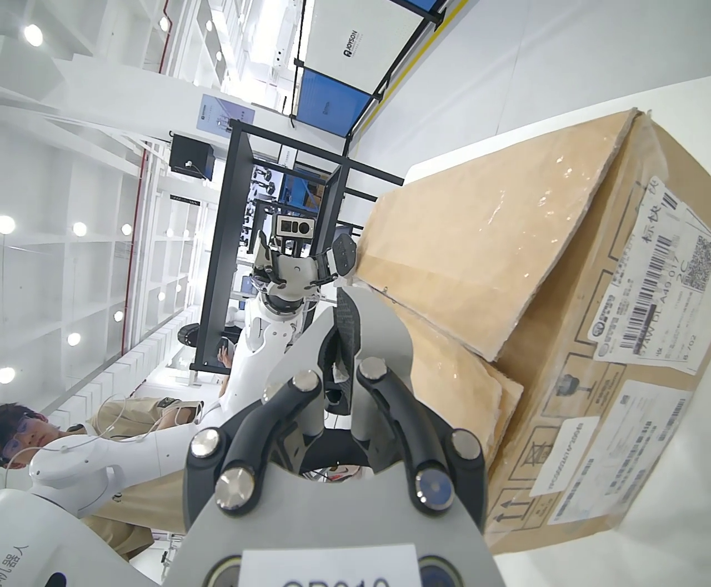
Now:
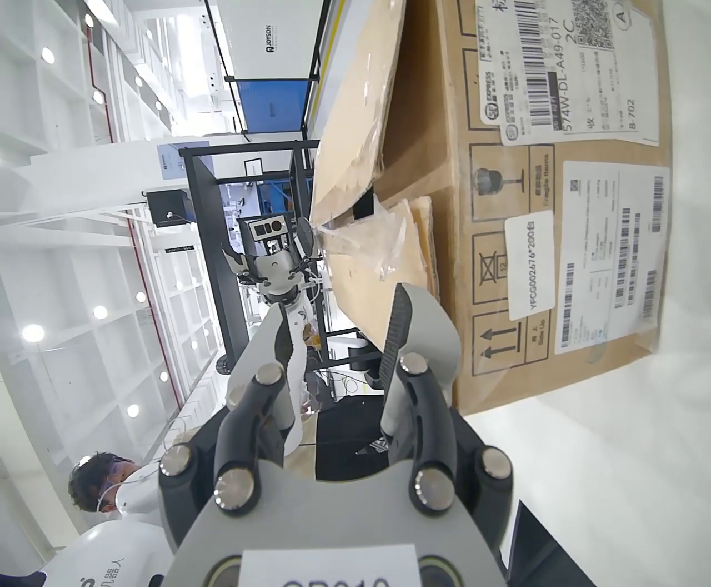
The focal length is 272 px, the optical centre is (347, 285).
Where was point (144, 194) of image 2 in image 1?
[171, 134]
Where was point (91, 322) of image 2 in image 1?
[67, 235]
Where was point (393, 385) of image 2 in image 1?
on the gripper
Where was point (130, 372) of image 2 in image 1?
[85, 299]
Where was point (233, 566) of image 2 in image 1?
on the gripper
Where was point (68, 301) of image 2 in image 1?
[53, 206]
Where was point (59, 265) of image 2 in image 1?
[59, 169]
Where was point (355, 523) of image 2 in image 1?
on the gripper
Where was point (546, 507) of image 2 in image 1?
out of view
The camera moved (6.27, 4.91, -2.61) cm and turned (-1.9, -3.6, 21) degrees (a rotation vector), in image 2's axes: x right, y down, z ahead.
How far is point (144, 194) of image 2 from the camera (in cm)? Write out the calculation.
Same point in image 1: (171, 134)
Lens distortion: small
Without the rotation = (171, 134) rotated by (1.9, 3.6, -21) degrees = (150, 198)
Disparity in x = 150 - 144 = 6 px, too small to triangulate
Depth ≈ 295.3 cm
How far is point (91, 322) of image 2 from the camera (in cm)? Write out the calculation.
Same point in image 1: (67, 235)
Lens distortion: too large to triangulate
Depth ≈ 357.0 cm
